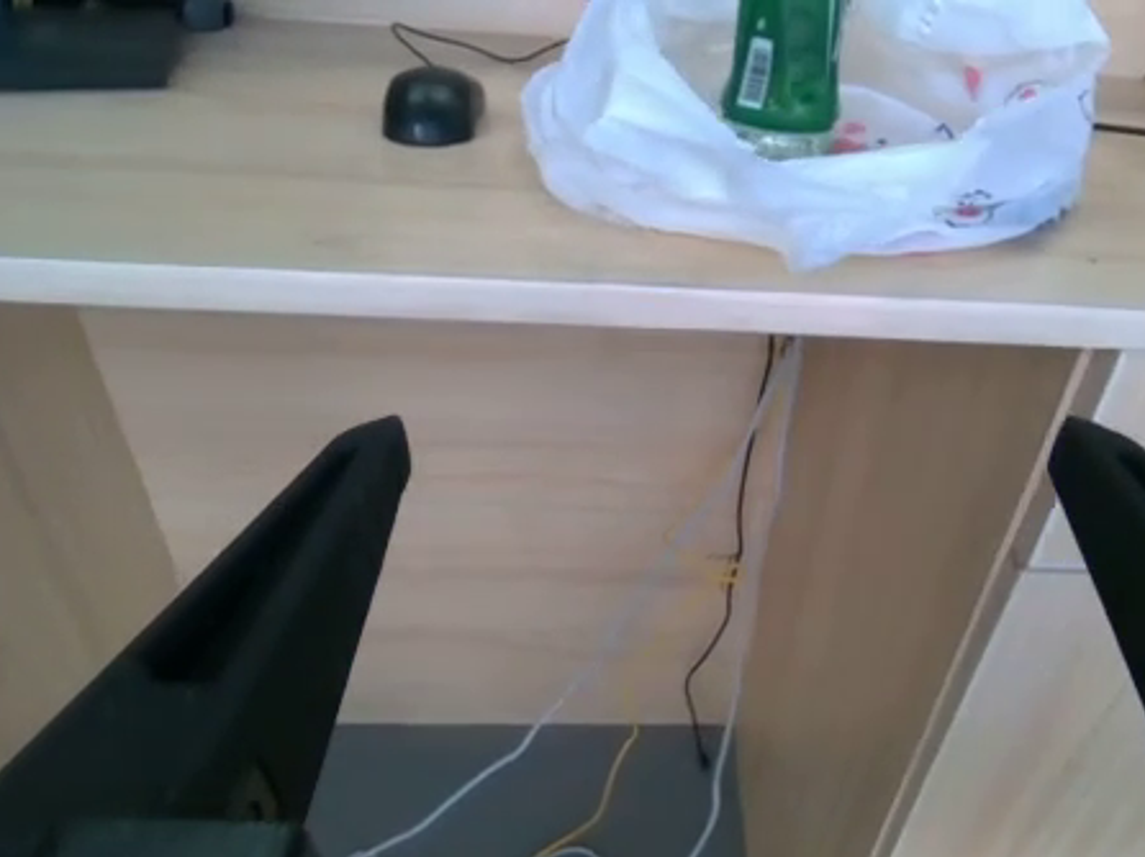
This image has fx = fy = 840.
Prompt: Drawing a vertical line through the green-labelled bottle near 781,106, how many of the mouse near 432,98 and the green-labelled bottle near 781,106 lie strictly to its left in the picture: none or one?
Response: One

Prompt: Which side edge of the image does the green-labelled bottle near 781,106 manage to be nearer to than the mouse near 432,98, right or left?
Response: Right

